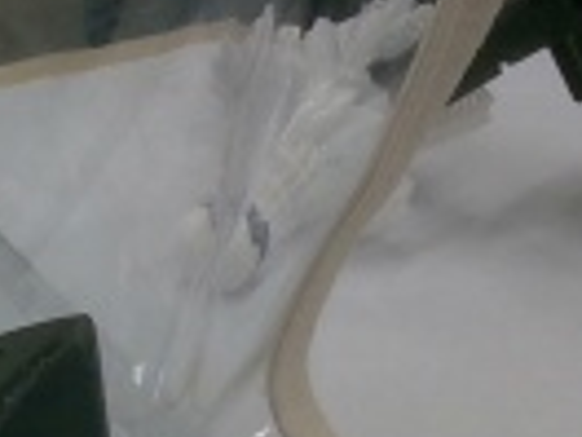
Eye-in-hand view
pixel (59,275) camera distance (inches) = 12.9
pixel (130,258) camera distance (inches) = 13.3
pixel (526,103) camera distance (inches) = 21.3
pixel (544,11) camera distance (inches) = 12.9
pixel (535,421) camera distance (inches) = 9.8
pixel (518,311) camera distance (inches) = 12.1
